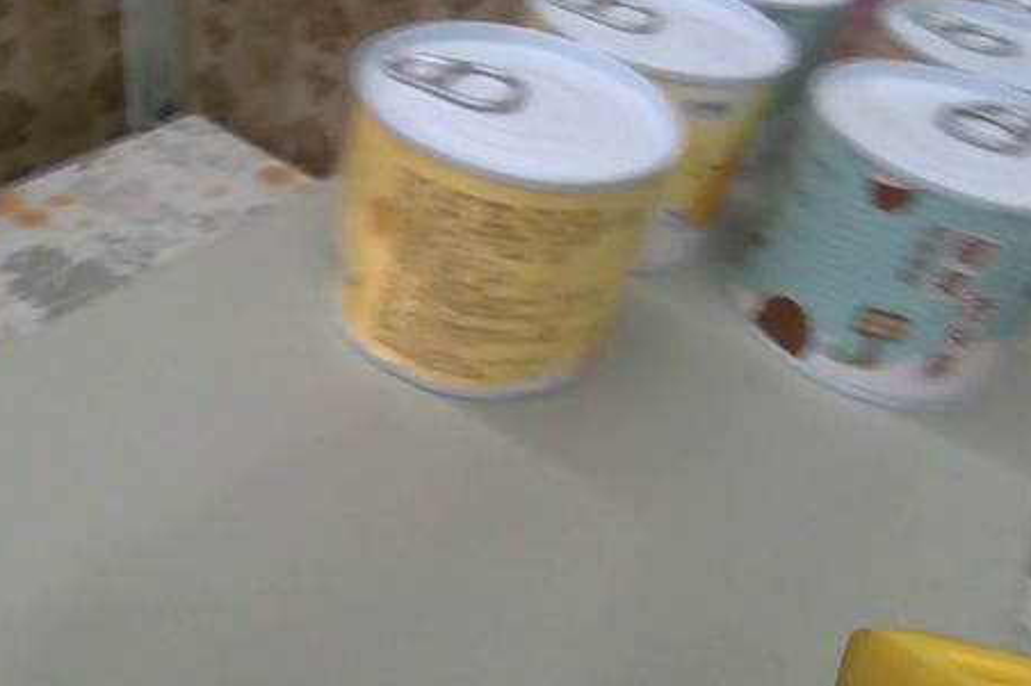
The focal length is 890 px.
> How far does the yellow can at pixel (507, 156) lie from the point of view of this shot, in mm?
184 mm.
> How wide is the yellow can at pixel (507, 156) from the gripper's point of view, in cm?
6.7 cm.
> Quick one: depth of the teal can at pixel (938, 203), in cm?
19.6 cm.
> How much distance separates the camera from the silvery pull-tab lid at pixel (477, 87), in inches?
8.1 in.
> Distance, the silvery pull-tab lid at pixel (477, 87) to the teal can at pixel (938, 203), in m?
0.106 m.
